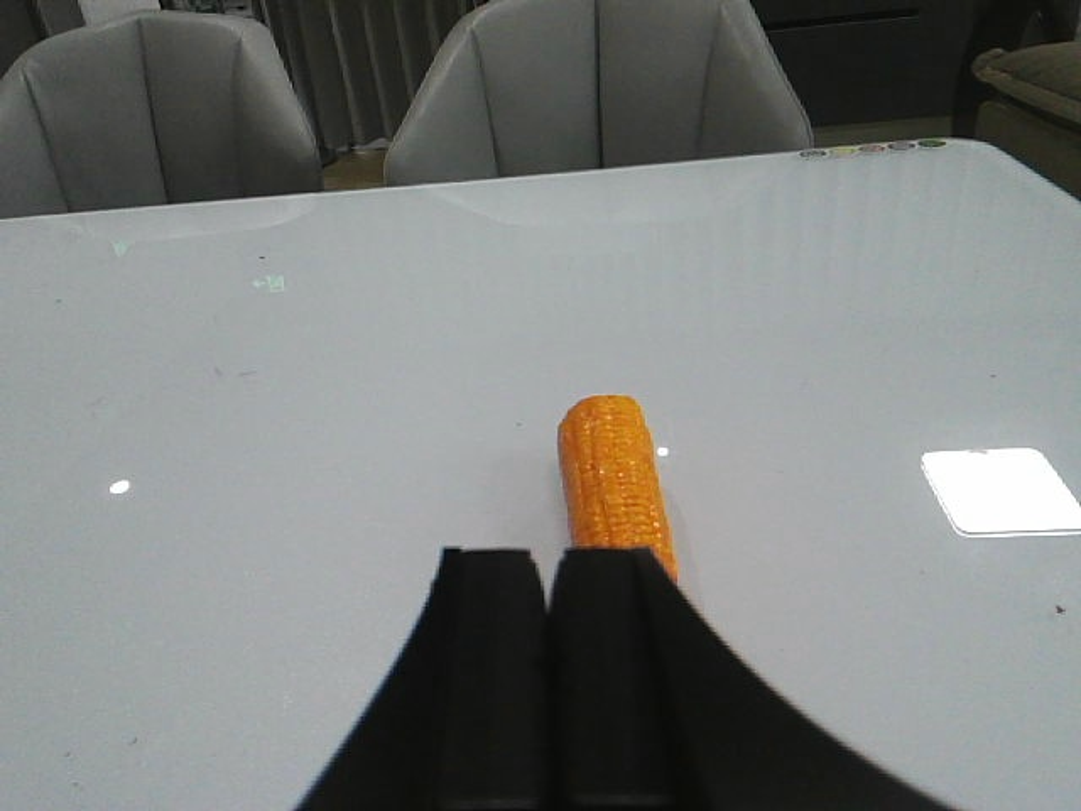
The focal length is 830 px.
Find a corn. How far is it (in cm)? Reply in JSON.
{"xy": [612, 478], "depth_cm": 34.0}
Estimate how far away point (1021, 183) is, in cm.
70.8
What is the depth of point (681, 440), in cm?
43.1
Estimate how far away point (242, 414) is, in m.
0.500
